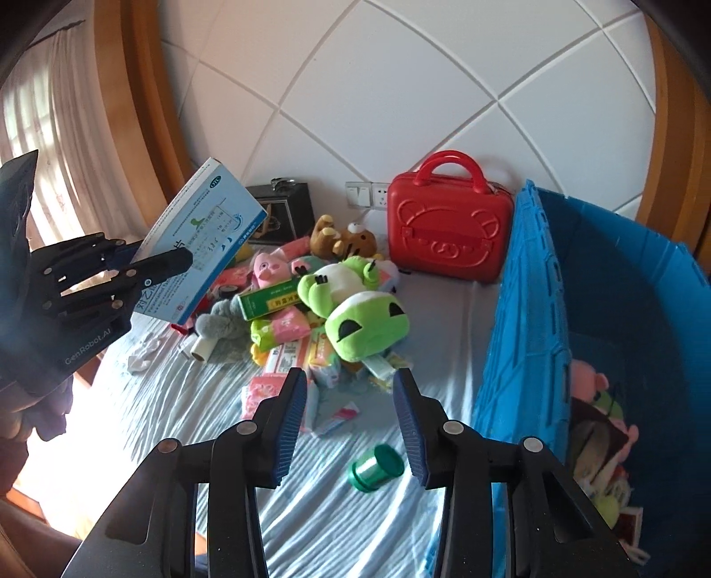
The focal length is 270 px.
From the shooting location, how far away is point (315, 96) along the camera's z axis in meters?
0.536

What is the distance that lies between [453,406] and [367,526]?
0.252 meters

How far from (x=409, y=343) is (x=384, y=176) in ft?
1.305

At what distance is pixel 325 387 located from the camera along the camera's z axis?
0.465 meters

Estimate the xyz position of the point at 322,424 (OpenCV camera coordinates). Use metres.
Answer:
(-0.053, 0.211, 0.433)

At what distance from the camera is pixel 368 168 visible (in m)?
0.620

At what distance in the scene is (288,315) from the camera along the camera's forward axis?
1.546 feet

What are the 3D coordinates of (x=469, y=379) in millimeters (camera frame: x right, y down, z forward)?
(211, 143, 453)

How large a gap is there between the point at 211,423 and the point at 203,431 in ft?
0.074

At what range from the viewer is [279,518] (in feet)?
1.035

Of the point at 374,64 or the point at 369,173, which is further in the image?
the point at 369,173

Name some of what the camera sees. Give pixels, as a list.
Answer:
- medicine box (200, 240)
- cloth (178, 400)
- blue crate (525, 311)
- green lidded jar (377, 469)

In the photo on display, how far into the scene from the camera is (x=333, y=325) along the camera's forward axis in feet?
1.359

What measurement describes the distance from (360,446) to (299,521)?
0.553 ft

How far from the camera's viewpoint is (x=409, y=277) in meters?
0.639

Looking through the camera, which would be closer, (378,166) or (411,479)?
(411,479)

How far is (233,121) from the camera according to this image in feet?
2.037
